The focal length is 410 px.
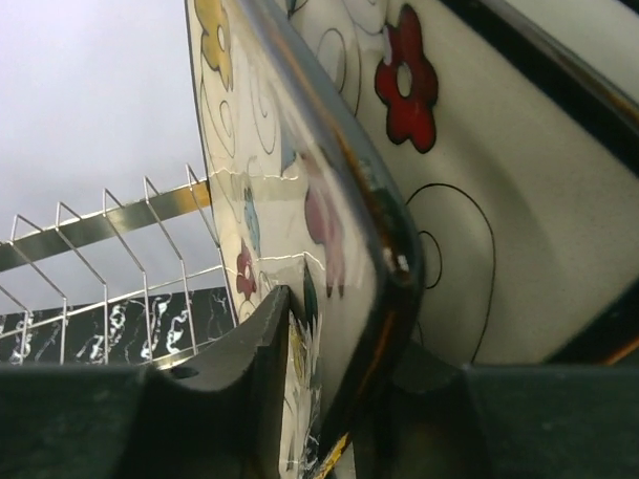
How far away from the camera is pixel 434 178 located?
0.110 metres

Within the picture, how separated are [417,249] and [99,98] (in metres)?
0.411

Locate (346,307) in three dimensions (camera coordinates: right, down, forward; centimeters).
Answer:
(0.6, 1.4, 8.5)

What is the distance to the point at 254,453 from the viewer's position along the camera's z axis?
7.6 cm

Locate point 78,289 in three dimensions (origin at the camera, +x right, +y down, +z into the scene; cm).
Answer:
(-39.1, 8.2, 66.0)

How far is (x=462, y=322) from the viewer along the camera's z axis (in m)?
0.108

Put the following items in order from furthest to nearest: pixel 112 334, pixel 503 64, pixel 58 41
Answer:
pixel 112 334
pixel 58 41
pixel 503 64

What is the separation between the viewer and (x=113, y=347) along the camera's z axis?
64.3 cm

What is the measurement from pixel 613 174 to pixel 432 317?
6.9 cm

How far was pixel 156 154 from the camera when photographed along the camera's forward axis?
1.464 feet

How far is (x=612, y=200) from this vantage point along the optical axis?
62mm

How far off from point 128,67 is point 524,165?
382 mm

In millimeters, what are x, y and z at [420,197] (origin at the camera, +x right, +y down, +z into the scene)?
(29, -12, 119)

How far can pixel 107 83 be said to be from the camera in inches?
14.78

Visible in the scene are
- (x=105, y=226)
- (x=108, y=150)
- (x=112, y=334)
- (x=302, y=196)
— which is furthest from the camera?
(x=112, y=334)

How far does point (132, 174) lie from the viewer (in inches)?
18.32

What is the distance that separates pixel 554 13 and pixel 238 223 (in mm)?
174

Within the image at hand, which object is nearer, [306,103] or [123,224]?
[306,103]

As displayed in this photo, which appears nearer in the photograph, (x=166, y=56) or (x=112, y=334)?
(x=166, y=56)

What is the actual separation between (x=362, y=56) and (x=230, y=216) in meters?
0.127

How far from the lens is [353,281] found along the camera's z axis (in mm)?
80

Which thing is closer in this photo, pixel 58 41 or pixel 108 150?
pixel 58 41

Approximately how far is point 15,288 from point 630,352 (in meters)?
0.788
